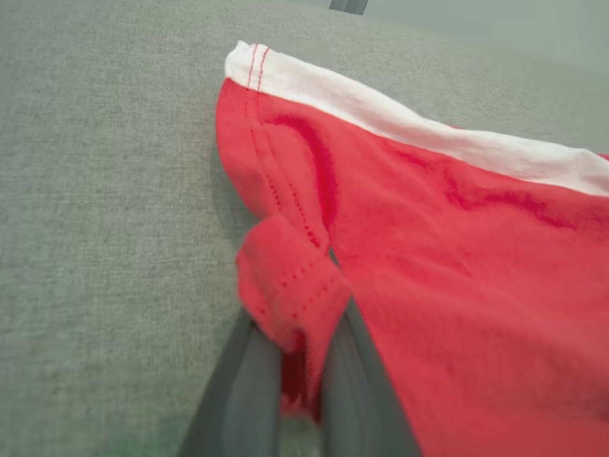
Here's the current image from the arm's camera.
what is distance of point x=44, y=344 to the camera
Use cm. 8.9 centimetres
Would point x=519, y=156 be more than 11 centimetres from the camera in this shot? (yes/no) yes
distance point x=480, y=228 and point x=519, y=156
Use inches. 2.5 inches
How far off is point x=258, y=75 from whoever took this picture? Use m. 0.155 metres
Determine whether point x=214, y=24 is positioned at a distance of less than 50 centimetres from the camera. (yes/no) yes
